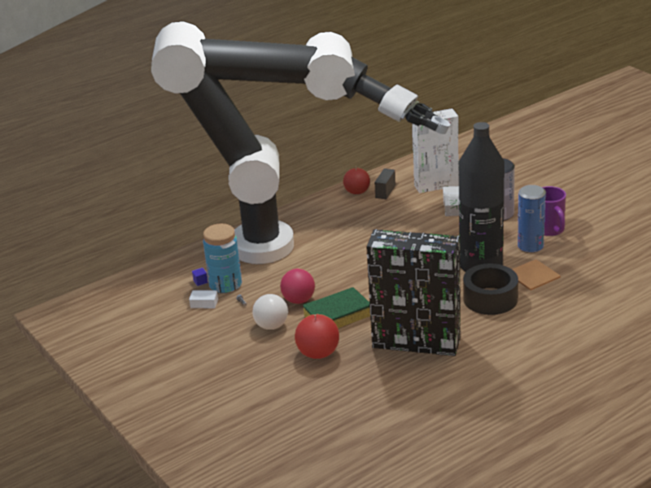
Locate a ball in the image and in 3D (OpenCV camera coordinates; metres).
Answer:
(297,285), at (-0.054, 0.080, 2.372)

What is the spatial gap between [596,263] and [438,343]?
0.435 m

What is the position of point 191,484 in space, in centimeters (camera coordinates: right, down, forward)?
(-21.7, 38.9, 200.0)

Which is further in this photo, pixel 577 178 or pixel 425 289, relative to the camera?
pixel 577 178

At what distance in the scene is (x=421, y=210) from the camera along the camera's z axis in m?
2.687

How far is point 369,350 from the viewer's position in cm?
227.3

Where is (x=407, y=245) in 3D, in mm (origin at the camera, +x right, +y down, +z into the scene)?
(142, 2, 2154)

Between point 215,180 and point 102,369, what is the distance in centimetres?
204.9

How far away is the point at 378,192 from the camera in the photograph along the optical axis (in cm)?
273.3

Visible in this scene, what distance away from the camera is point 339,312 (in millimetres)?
2332

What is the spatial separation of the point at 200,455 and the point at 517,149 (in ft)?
3.973

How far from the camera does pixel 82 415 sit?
10.629 ft

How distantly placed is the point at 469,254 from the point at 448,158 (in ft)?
1.158

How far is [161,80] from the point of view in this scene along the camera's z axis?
7.641 feet

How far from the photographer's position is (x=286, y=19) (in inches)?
216.69

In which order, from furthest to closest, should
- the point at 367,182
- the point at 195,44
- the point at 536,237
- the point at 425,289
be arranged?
the point at 367,182
the point at 536,237
the point at 195,44
the point at 425,289

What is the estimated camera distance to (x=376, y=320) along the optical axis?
2.240 m

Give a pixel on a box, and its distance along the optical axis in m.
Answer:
[436, 155], 2.711 m

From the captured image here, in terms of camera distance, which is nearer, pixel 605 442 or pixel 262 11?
pixel 605 442
